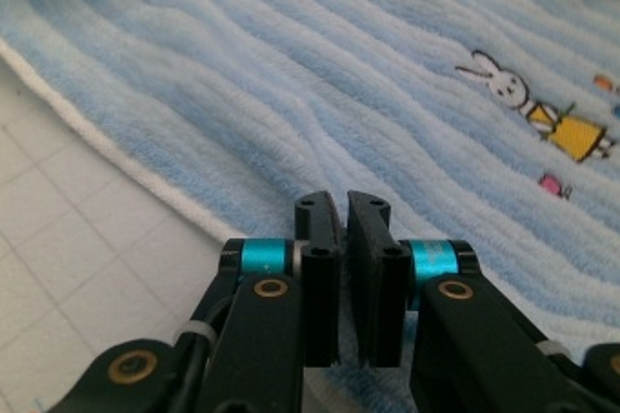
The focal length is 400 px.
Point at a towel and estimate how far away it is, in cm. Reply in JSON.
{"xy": [480, 104], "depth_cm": 15.1}
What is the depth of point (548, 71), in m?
0.162
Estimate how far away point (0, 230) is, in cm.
11.7
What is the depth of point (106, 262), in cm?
11.3
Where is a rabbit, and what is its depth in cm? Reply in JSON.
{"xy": [577, 137], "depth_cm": 14.4}
